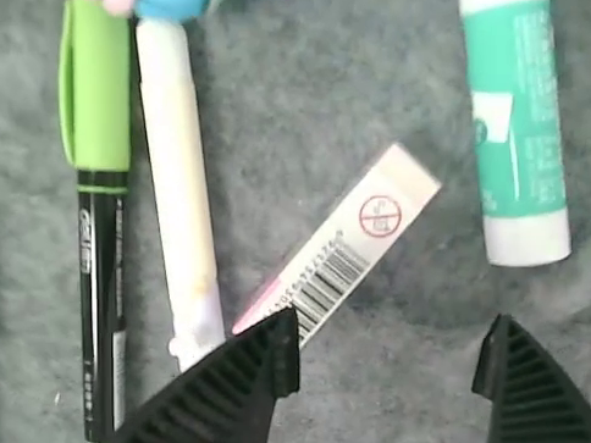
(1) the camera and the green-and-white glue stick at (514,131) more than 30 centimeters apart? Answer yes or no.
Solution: no
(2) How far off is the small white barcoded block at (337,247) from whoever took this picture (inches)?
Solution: 5.6
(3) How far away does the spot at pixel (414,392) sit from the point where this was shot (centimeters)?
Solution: 15.4
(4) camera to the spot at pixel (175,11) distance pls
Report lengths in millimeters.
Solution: 132
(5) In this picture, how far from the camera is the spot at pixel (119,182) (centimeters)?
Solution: 14.0
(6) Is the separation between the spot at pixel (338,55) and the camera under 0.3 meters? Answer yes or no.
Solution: yes
